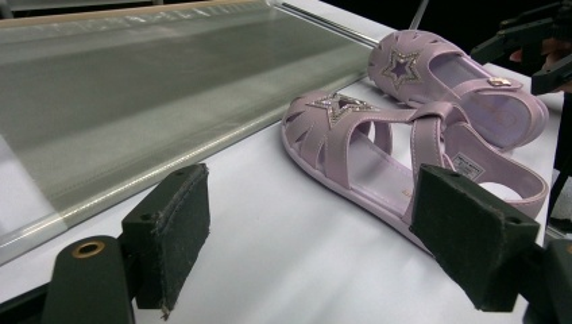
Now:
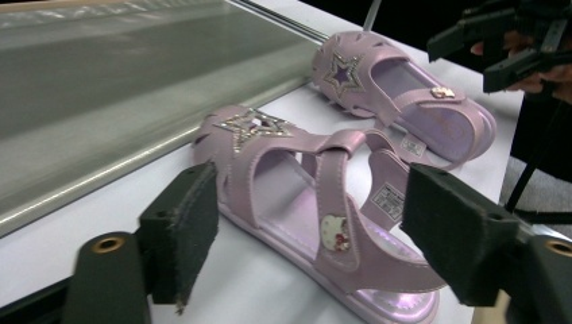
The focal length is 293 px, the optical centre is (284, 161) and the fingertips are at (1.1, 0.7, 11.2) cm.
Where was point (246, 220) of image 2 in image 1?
[339, 183]
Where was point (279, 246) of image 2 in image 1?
[369, 204]
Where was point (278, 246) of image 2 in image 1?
[368, 204]
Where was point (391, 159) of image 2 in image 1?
[467, 131]
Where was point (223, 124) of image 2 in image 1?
[315, 104]
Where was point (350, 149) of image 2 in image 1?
[443, 115]
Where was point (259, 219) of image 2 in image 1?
[350, 181]
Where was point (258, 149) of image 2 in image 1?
[352, 121]
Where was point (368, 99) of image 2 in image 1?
[426, 89]
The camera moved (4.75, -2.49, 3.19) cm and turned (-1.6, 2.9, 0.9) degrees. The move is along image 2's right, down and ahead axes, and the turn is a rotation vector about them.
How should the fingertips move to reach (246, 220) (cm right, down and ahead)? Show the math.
In image 1: (339, 183)
Lens distortion: small
Without the rotation = (339, 183) rotated by (1.6, -2.9, -0.9) degrees = (324, 174)
Shift in x = 324 - 246 = 78 px
Pixels from centre = 324 - 284 = 40 px
Depth = (focal length * move right - pixels from centre * move ahead) / shift = (293 * 4.75 - 40 * 3.19) / 78 = (1391.75 - 127.6) / 78 = 1264.15 / 78 = 16.2 cm
Right of the camera = (x - centre x) * depth / focal length = (246 - 284) * 16.2 / 293 = -2.1 cm
Down from the camera = (y - centre y) * depth / focal length = (220 - 161) * 16.2 / 293 = 3.3 cm
Offset = (right, down, depth) - fingertips = (-2.1, 3.3, 16.2) - (1.1, 0.7, 11.2) = (-3.2, 2.6, 5.0) cm
Between the fingers? no
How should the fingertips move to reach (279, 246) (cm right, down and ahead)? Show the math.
In image 1: (369, 204)
Lens distortion: small
Without the rotation = (369, 204) rotated by (1.6, -2.9, -0.9) degrees = (353, 194)
Shift in x = 353 - 279 = 74 px
Pixels from centre = 353 - 284 = 69 px
Depth = (focal length * move right - pixels from centre * move ahead) / shift = (293 * 4.75 - 69 * 3.19) / 74 = (1391.75 - 220.11) / 74 = 1171.64 / 74 = 15.8 cm
Right of the camera = (x - centre x) * depth / focal length = (279 - 284) * 15.8 / 293 = -0.3 cm
Down from the camera = (y - centre y) * depth / focal length = (246 - 161) * 15.8 / 293 = 4.6 cm
Offset = (right, down, depth) - fingertips = (-0.3, 4.6, 15.8) - (1.1, 0.7, 11.2) = (-1.4, 3.9, 4.6) cm
Between the fingers? no
